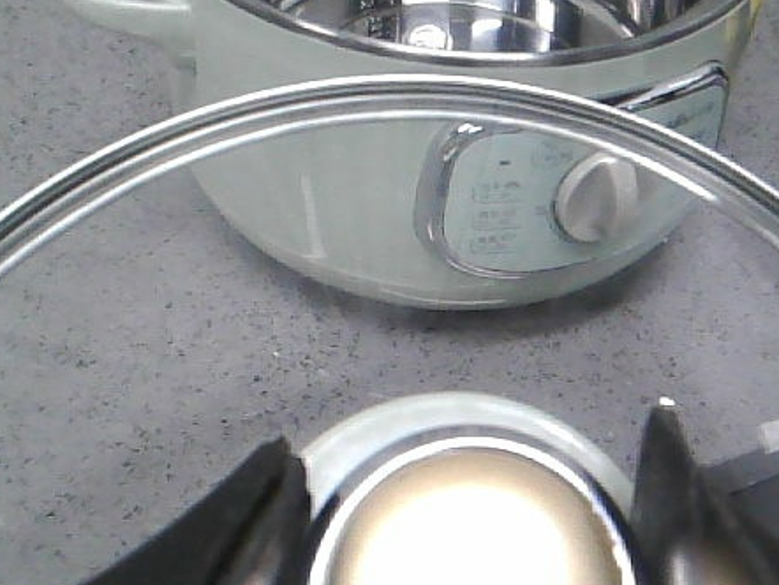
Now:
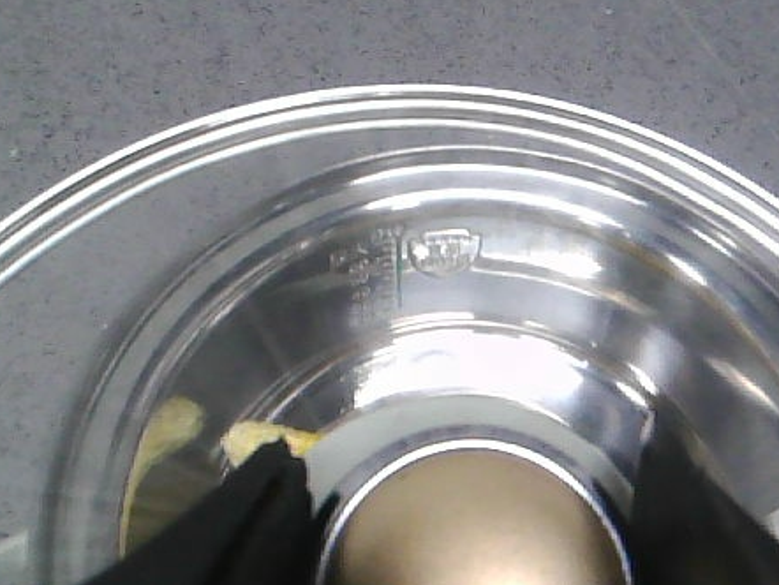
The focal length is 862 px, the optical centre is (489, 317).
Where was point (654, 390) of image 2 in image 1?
out of view
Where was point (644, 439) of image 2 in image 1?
moved
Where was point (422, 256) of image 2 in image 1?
out of view
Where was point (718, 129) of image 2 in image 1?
out of view
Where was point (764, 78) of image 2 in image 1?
out of view
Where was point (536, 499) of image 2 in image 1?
moved
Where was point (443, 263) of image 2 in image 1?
out of view
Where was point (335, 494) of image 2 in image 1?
moved
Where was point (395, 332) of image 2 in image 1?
out of view
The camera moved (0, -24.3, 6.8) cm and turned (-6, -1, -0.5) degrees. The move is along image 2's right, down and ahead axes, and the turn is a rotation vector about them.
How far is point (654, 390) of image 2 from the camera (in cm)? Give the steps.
In image 1: out of view, so can't triangulate
Depth ≈ 18.6 cm
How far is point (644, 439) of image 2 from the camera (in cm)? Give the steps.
In image 1: it moved, so can't triangulate
Depth ≈ 12.3 cm
